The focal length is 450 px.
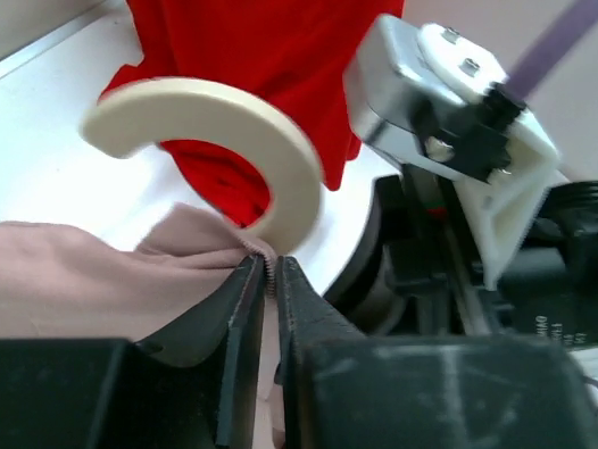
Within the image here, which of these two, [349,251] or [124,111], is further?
[349,251]

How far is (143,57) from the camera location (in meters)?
0.665

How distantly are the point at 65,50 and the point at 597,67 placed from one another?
715 mm

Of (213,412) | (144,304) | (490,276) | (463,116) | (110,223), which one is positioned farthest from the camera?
(110,223)

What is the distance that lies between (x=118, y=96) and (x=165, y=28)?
54.5 cm

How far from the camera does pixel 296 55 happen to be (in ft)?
1.475

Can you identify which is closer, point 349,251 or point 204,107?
point 204,107

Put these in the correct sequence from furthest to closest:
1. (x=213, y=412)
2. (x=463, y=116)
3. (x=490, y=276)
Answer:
(x=490, y=276), (x=463, y=116), (x=213, y=412)

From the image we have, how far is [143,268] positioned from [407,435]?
15.7 centimetres

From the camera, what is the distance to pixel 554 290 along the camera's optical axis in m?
0.157

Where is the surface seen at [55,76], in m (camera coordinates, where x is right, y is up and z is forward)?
(-0.338, 0.205, 0.598)

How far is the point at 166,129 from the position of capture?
12.5 cm

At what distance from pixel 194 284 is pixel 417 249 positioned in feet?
0.270

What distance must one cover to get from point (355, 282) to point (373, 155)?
586mm

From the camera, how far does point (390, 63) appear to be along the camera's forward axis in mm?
124

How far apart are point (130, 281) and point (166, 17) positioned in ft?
1.586

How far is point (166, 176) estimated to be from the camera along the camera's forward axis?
59.9cm

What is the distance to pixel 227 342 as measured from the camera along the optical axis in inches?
3.32

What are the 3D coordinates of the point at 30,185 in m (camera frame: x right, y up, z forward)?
(-0.326, 0.047, 0.526)

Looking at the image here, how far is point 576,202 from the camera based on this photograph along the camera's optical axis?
162 millimetres

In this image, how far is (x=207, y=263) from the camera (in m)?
0.166

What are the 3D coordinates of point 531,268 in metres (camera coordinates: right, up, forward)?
(0.080, -0.015, 0.154)
